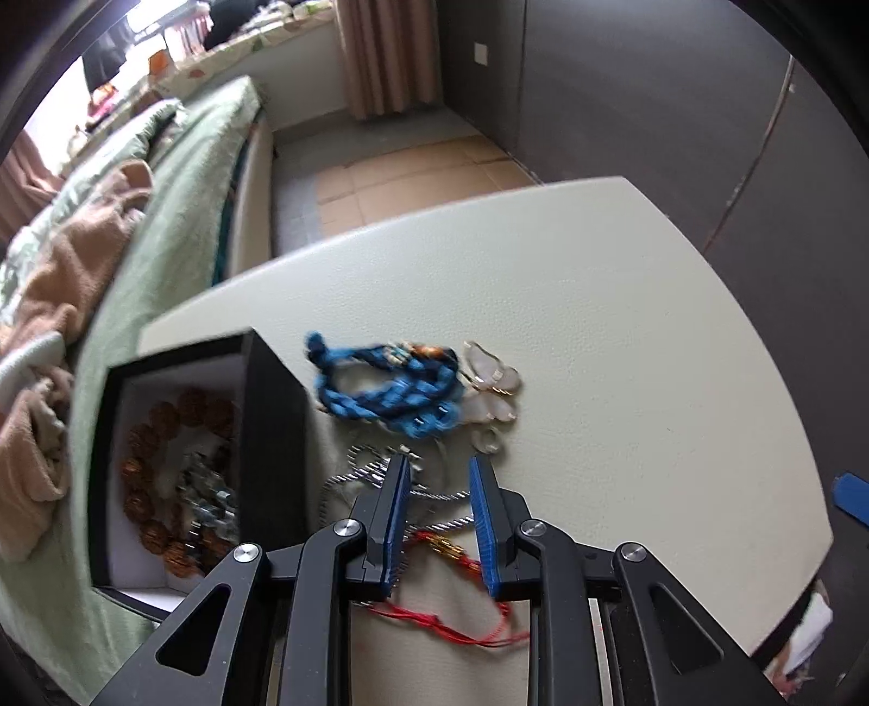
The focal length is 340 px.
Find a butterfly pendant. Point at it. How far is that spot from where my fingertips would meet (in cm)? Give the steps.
Where the fingertips would meet: pixel (436, 464), depth ≈ 13.1 cm
Butterfly pendant: pixel (493, 380), depth ≈ 15.7 cm
Ahead = object depth − fingertip depth = 15.7 − 13.1 = 2.6 cm
Right of the fingertips ≈ 2.7 cm
Down from the fingertips ≈ -3.3 cm
Total distance = √(ahead² + right² + down²) = √(2.6² + 2.7² + (-3.3)²) = 5.0 cm
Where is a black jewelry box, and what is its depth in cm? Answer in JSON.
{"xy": [278, 523], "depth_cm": 10.8}
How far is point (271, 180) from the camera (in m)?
1.046
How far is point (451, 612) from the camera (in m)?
0.117
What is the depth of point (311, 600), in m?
0.052
